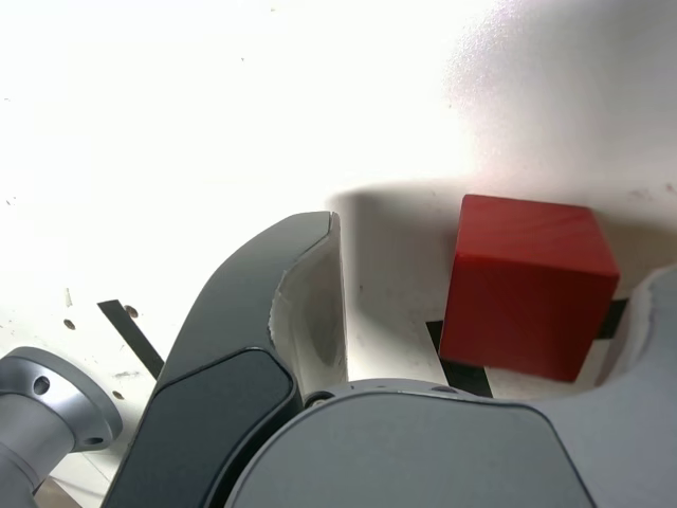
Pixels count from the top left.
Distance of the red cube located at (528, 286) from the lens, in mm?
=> I'd estimate 109 millimeters.
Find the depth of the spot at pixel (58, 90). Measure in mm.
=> Its depth is about 174 millimeters.
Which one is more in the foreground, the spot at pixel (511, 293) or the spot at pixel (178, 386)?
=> Going with the spot at pixel (178, 386).
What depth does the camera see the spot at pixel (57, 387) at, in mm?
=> Approximately 291 millimeters.
